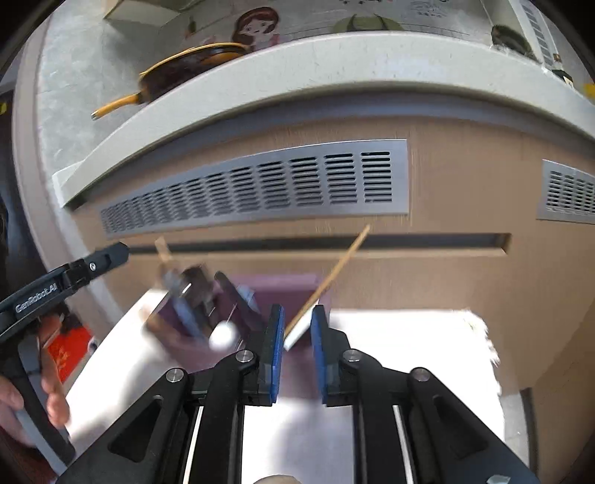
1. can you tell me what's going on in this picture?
a black gripper with blue-lined fingers reaches toward a purple container of utensils on a white surface, in front of wood-toned cabinets with a counter above, while a hand holds another black device at the left.
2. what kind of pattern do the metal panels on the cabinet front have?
rows of horizontal vent slots
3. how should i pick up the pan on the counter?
by its handle, keeping it level
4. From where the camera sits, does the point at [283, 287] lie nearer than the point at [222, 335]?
no
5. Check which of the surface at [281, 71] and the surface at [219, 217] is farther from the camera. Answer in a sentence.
In terms of distance to the camera, between the surface at [281, 71] and the surface at [219, 217] the larger belongs to the surface at [219, 217].
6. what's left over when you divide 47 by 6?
a remainder of 5
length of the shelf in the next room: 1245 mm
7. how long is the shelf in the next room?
the shelf in the next room is 1245 mm long.
